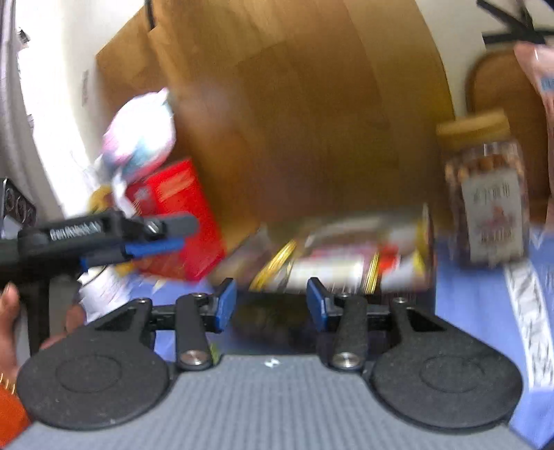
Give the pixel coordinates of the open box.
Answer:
[346, 256]

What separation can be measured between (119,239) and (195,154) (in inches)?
13.95

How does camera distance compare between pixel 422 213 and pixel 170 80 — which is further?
pixel 170 80

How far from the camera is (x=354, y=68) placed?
0.887ft

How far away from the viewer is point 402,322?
0.228 ft

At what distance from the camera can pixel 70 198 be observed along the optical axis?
619mm

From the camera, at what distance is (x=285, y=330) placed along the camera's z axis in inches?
8.81

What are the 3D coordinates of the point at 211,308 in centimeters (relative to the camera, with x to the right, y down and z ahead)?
(-2.2, 3.3, 9.3)

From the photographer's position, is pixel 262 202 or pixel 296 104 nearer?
pixel 296 104

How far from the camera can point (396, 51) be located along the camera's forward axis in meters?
0.234

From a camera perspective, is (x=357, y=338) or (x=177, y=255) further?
(x=177, y=255)

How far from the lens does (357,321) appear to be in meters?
0.075

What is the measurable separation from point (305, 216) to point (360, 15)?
1.044ft

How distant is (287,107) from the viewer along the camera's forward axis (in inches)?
13.38

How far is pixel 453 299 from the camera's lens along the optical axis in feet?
0.654

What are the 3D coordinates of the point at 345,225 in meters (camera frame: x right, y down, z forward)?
(0.083, 0.003, 0.278)

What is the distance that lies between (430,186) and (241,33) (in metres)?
0.347

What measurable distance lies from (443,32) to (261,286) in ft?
1.203
